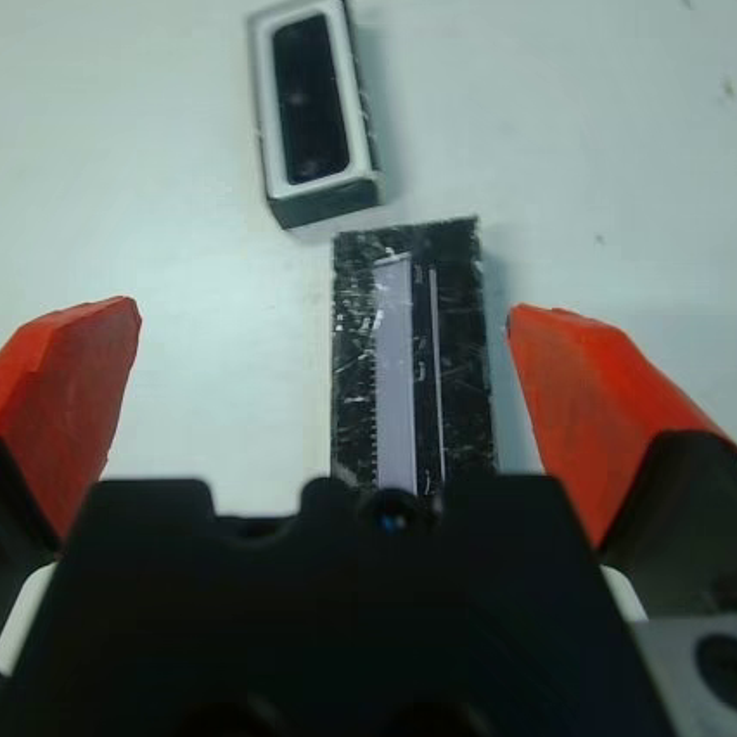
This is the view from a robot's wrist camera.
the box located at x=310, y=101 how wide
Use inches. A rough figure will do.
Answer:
2 in
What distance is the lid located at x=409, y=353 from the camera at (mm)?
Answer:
181 mm
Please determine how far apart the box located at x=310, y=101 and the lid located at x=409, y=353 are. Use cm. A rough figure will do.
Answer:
12 cm
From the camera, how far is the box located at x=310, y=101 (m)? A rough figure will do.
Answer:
0.22 m
